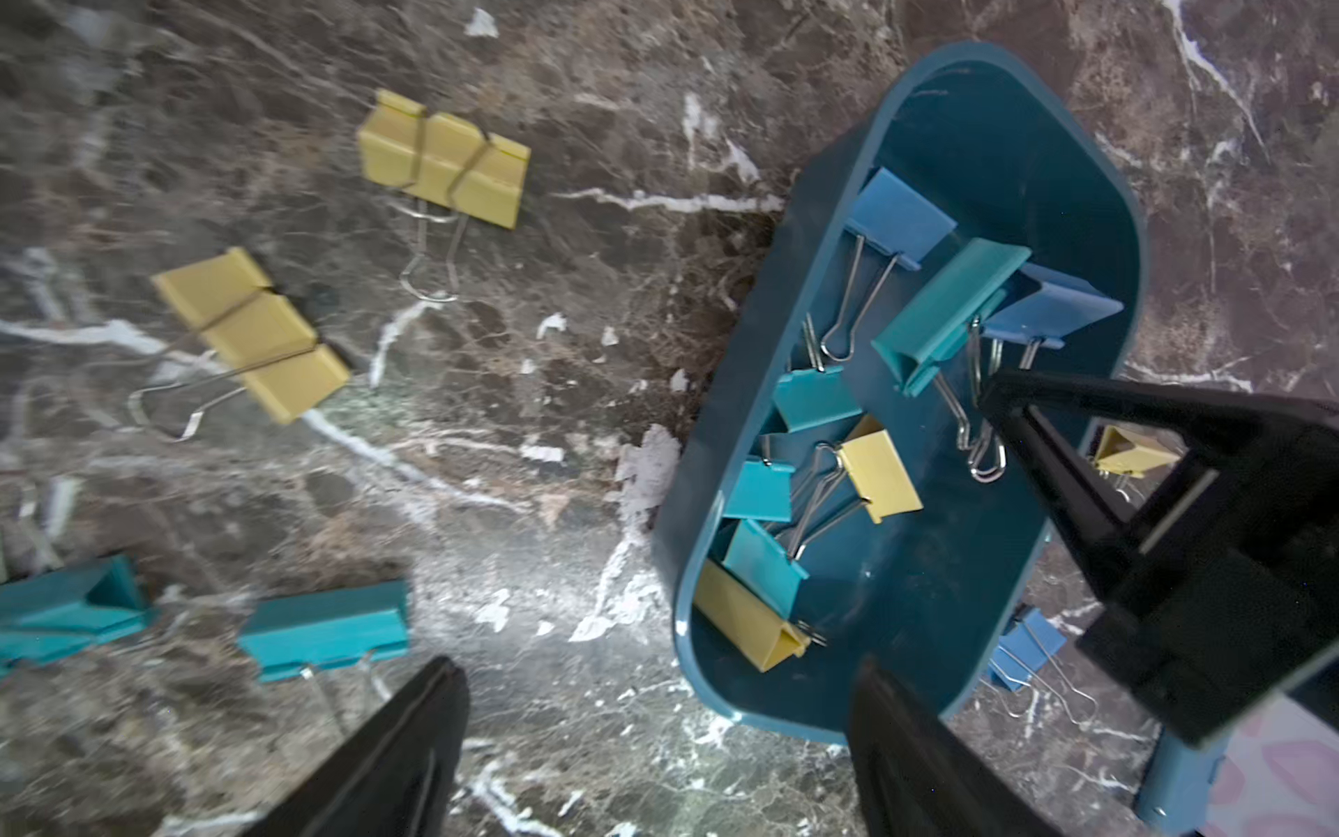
- To shove the teal clip at (328,629) toward the middle of the image, which side of it do you press on, left or right?
- left
- If the image were flipped only top to bottom, which side of the teal clip at (328,629) would the yellow clip at (867,455) be on, left or right?
- right
- Scanning this photo from bottom to top, which do you reach first, the yellow clip at (867,455) or the teal clip at (328,629)?
- the teal clip
